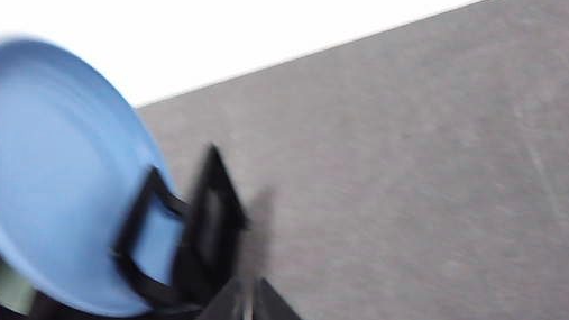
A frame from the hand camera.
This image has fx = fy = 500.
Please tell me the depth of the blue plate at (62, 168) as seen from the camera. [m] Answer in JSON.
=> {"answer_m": 0.352}
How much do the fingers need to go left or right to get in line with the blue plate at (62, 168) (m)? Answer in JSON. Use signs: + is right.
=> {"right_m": -0.127}
